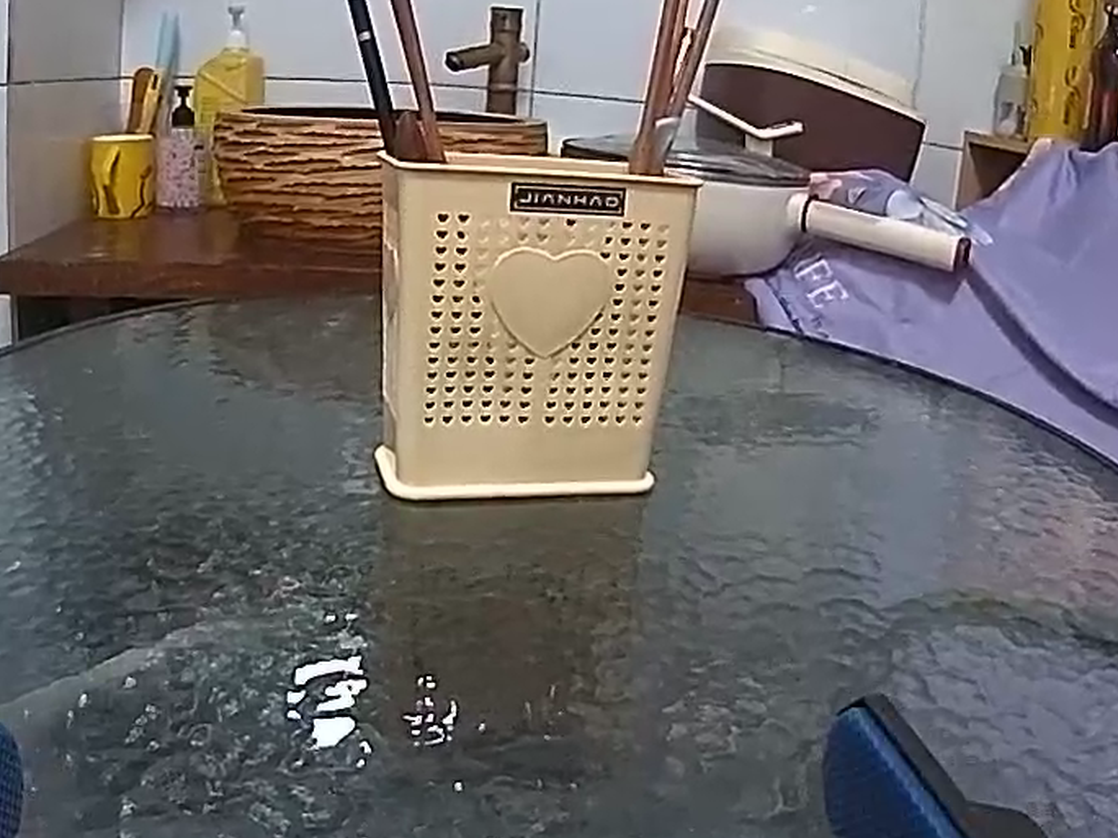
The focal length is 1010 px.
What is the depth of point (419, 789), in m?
0.277
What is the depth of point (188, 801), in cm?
26.4
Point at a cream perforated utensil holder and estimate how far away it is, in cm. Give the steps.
Pixel: (527, 330)
Edge pixels: (530, 495), (539, 161)
Size in pixels = √((539 - 530)² + (495 - 161)²) = 334 px
Real size ≈ 15.9 cm
Distance = focal length × real size / size in pixels = 1010 × 15.9 / 334 = 48.1 cm
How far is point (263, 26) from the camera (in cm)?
133.3
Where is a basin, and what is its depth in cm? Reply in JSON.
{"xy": [314, 175], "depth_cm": 99.2}
